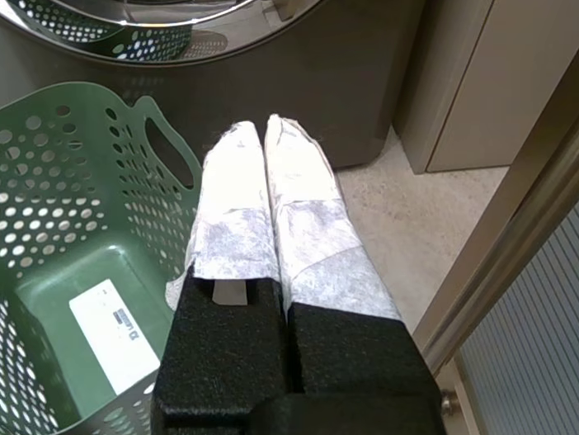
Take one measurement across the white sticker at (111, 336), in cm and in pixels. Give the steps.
Actual size ≈ 6.8 cm
Endpoints: (92, 349), (135, 322)
Size in the image = √((135 − 92)² + (349 − 322)²) = 51 px
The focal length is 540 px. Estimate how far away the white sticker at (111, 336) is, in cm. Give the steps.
Distance from the camera = focal length × actual size / size in the image = 540 × 6.8 / 51 = 72.0 cm
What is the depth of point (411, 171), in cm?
88.7
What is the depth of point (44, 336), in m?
0.75
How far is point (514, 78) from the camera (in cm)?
72.0
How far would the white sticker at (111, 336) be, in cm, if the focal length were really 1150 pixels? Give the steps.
Distance from the camera = focal length × actual size / size in the image = 1150 × 6.8 / 51 = 153.3 cm
